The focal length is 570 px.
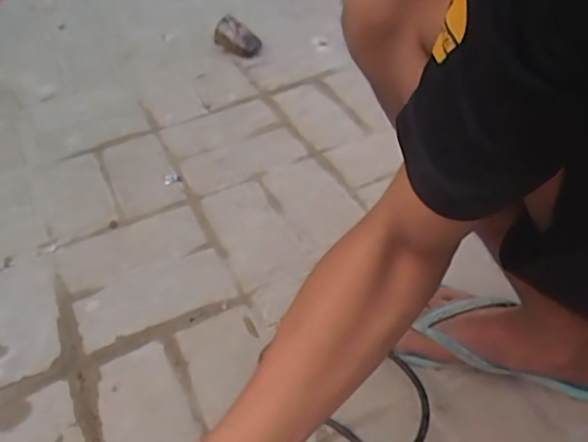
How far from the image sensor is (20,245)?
78.8 cm

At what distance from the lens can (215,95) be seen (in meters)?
1.023

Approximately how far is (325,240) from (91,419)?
0.361m

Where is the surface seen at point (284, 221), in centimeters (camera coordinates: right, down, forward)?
(-1.4, 0.0, 80.3)

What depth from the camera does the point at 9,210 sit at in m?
0.842

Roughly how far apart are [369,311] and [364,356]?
31 mm

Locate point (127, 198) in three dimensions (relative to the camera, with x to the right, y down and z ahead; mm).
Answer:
(-251, -34, 849)

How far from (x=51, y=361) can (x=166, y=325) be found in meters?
0.137

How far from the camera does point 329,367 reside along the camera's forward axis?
387 millimetres

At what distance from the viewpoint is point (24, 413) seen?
0.613 m

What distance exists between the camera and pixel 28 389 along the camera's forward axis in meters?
0.633

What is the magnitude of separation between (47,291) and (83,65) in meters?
0.602

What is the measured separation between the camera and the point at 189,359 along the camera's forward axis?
643mm

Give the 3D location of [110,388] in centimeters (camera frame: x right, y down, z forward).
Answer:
(-20.2, 18.4, 62.5)

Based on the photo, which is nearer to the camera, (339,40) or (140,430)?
(140,430)

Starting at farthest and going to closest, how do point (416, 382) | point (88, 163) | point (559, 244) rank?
1. point (88, 163)
2. point (416, 382)
3. point (559, 244)

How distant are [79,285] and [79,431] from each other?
7.86 inches

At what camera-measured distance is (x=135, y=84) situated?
3.492 feet

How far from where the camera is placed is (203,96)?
3.337 feet

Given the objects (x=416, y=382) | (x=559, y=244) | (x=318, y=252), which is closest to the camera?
(x=559, y=244)

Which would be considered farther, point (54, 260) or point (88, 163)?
point (88, 163)

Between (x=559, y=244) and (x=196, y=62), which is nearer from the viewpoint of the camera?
(x=559, y=244)

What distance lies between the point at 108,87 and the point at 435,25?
0.830 metres
